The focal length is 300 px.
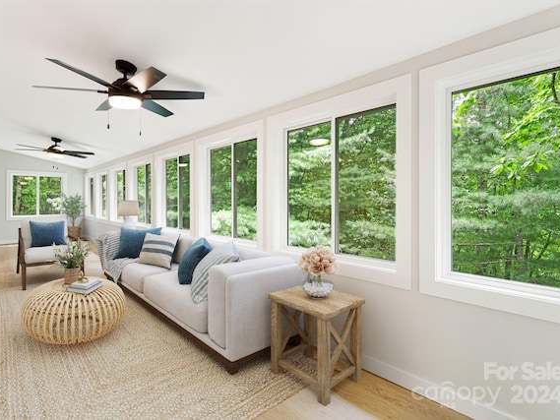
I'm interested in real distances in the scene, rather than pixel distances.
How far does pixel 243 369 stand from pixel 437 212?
1.86 meters

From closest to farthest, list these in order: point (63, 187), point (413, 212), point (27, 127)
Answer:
point (413, 212)
point (27, 127)
point (63, 187)

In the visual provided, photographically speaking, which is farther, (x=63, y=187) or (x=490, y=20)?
(x=63, y=187)

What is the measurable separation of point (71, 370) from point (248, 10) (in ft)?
9.58

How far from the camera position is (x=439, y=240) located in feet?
7.06

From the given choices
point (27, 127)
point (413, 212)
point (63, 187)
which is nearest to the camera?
point (413, 212)

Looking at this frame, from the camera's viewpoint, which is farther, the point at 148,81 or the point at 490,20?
the point at 148,81

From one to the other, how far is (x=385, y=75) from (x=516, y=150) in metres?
1.06

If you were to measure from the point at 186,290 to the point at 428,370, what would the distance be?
6.88 ft

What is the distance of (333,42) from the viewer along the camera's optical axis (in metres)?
2.20

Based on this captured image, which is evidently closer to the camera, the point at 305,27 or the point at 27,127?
the point at 305,27

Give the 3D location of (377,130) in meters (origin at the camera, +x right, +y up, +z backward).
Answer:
(0.84, 0.69, -2.66)

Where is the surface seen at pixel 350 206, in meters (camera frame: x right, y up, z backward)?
(0.65, 0.04, -2.85)

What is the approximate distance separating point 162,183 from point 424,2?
5191 millimetres

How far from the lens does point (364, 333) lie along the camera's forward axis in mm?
2496

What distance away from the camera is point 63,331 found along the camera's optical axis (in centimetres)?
254

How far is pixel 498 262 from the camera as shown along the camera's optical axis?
2.03m

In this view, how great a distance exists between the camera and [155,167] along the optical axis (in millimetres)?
5848

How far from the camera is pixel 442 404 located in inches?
80.5

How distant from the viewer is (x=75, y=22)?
7.57ft

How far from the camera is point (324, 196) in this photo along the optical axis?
10.2 feet

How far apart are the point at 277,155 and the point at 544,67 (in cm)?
228

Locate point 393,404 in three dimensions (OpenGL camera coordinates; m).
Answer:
(0.75, -1.29, -2.04)
